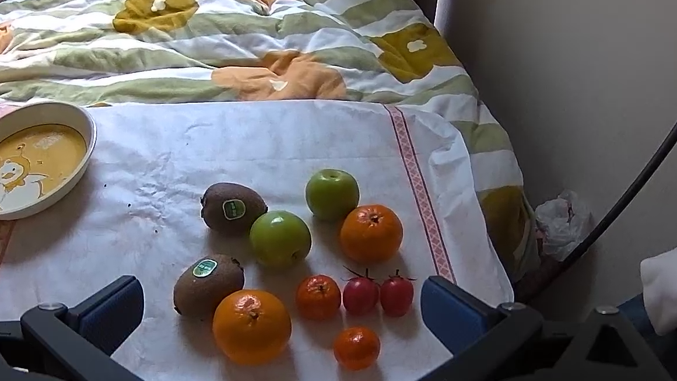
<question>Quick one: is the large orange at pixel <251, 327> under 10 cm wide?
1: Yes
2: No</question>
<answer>1: Yes</answer>
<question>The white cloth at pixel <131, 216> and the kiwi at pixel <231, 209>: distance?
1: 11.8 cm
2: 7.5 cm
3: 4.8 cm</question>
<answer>1: 11.8 cm</answer>
